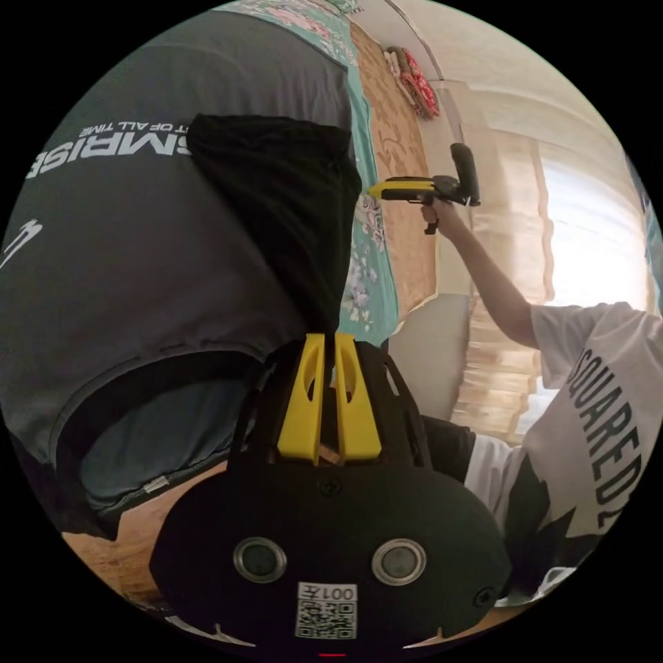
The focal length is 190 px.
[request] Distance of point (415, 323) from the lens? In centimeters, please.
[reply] approx. 210.0 cm
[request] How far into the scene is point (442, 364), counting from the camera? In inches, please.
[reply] approx. 81.4 in
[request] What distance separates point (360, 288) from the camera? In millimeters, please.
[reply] approx. 389 mm
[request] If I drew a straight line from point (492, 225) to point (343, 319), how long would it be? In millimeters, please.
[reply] approx. 1932 mm
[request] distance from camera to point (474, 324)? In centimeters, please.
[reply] approx. 169.6 cm
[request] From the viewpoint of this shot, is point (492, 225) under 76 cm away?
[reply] nope
